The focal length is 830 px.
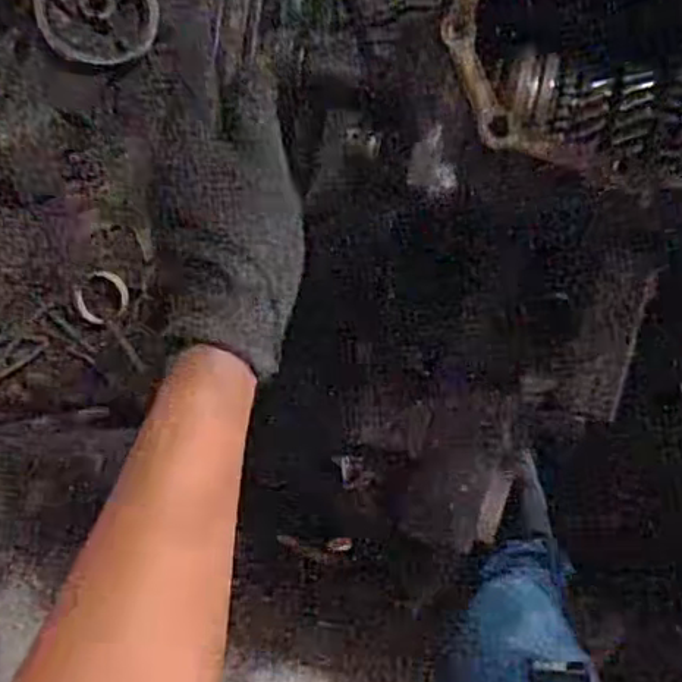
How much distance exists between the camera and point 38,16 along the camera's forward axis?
46.16 inches

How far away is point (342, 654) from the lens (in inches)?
44.06

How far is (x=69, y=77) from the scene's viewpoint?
48.69 inches

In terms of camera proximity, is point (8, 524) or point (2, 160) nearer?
point (8, 524)

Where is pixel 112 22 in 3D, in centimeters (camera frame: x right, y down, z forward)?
(-33.3, -46.2, 119.7)

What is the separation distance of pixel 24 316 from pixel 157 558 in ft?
3.434

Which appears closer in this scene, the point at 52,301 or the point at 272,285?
the point at 272,285

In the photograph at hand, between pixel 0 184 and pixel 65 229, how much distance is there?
114mm

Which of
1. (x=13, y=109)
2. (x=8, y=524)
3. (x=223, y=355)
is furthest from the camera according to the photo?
(x=13, y=109)

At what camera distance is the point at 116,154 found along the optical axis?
4.222 ft

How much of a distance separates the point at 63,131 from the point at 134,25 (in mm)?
194

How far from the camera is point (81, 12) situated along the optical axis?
1.186 metres

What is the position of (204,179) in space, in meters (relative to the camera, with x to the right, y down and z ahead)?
(-0.219, -0.259, 1.325)

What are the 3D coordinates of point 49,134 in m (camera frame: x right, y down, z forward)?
(-0.444, -0.315, 1.258)

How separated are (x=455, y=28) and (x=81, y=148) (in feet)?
3.259

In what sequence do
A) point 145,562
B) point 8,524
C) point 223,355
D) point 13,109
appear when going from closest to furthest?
point 145,562 → point 223,355 → point 8,524 → point 13,109

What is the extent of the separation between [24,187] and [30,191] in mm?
11

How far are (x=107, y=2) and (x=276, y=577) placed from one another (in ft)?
2.782

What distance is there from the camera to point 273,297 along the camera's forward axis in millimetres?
390

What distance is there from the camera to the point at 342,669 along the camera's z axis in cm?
110.4

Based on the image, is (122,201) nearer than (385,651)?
No

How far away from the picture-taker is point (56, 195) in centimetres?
128.4

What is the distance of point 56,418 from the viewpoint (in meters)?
1.295
